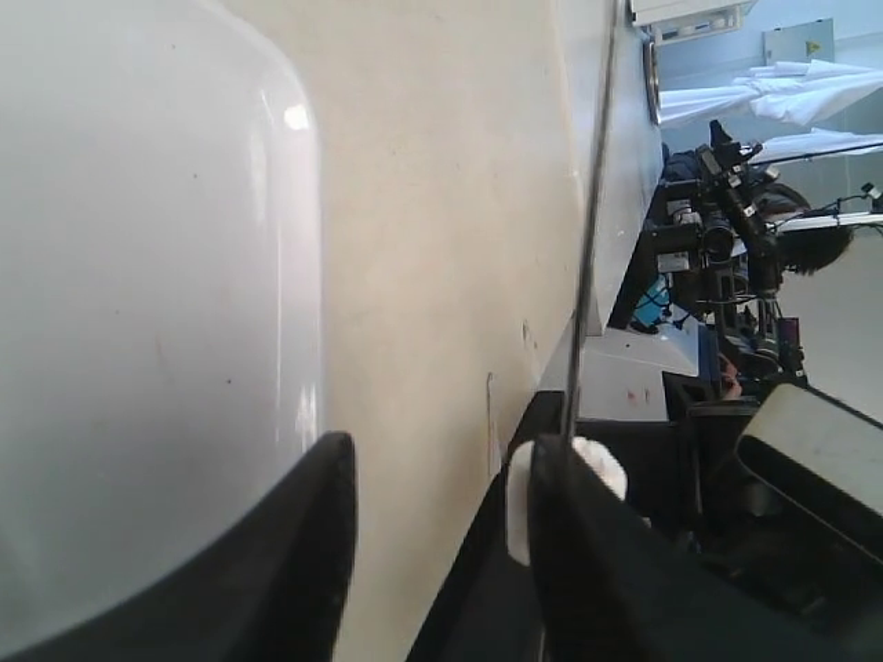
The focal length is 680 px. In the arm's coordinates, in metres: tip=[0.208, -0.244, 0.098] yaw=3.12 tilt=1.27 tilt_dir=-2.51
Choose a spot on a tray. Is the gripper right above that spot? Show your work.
Tray: at (140, 276)
Spot straight below the gripper: (37, 480)
Error right in the picture ≈ 0.022 m
Error up in the picture ≈ 0.054 m
Picture right, in the arm's axes = (cos(yaw), sin(yaw)) = (cos(3.12), sin(3.12)) = (-1.000, 0.022)
Picture up, in the arm's axes = (-sin(yaw), cos(yaw)) = (-0.022, -1.000)
Move = error right × picture right + error up × picture up = 0.022 × (-1.000, 0.022) + 0.054 × (-0.022, -1.000) = (-0.023, -0.054) m
New position = tip + move = (0.208, -0.244) + (-0.023, -0.054) = (0.185, -0.298) m
Length of the move = √((-0.023)² + (-0.054)²) = 0.059 m
Lined up (within 0.02 m)? 0.059 ≥ 0.02, so no
